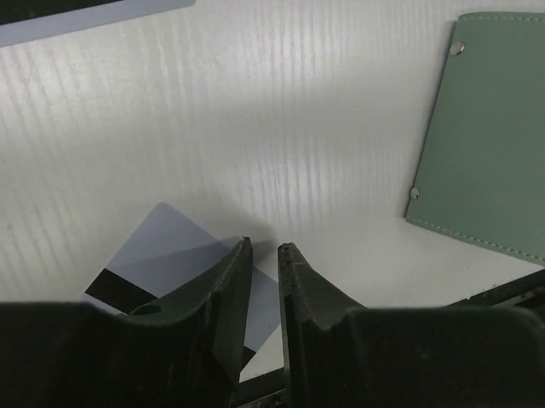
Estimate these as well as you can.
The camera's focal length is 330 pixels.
Q: Of the spot at pixel 59,105 and the spot at pixel 269,381, which sits deeper in the scene?
A: spot at pixel 269,381
Q: How far is the spot at pixel 123,78 away from the grey-green card holder at 485,127? Answer in millimeters. Just the number.
A: 158
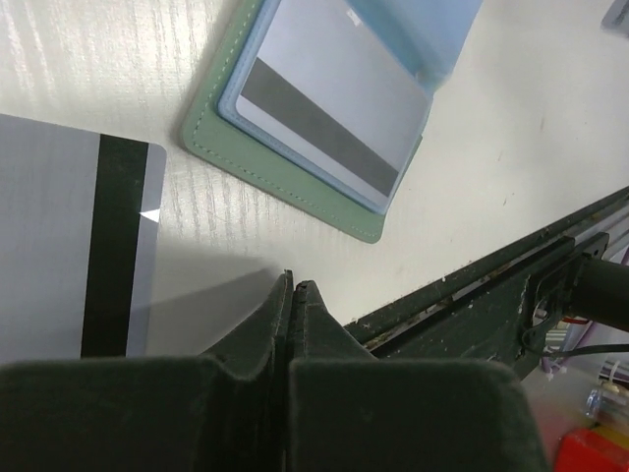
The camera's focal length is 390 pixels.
Q: Of the black base rail at 491,295 and the spot at pixel 197,217, which sits deeper in the scene?
A: black base rail at 491,295
Q: How far is the black base rail at 491,295 away from the spot at pixel 459,216? Answer in millimeters. Just the number.
A: 95
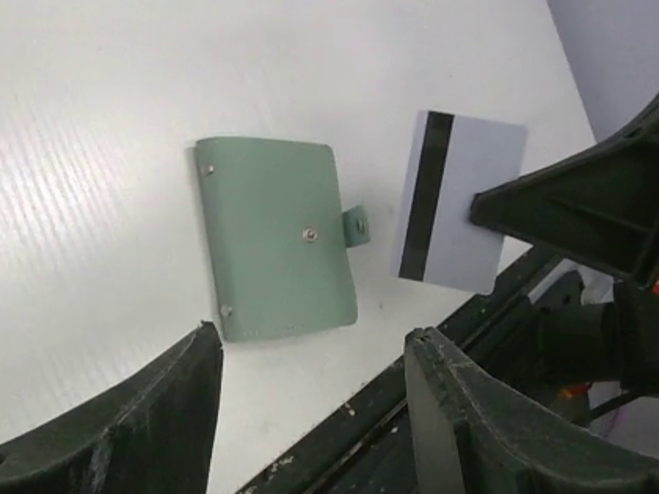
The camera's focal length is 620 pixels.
Q: Of the spot at pixel 545,190 and the spot at pixel 480,326, which sits deeper in the scene?
A: spot at pixel 480,326
Q: How far is the holder at 275,237 away from the credit cards at 457,198? Answer in millimeters. Just the number.
A: 94
